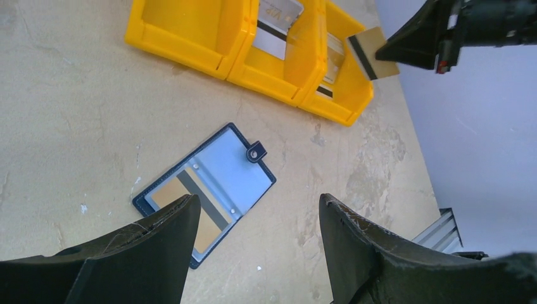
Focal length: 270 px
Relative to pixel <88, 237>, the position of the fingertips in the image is higher.
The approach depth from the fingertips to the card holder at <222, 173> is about 13.0 centimeters.
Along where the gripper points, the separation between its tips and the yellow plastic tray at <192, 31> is 28.5 centimeters.
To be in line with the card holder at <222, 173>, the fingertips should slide 5.5 centimeters to the left.
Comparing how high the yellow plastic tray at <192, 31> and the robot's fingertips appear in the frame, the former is higher.
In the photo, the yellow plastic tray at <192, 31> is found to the left of the gripper.
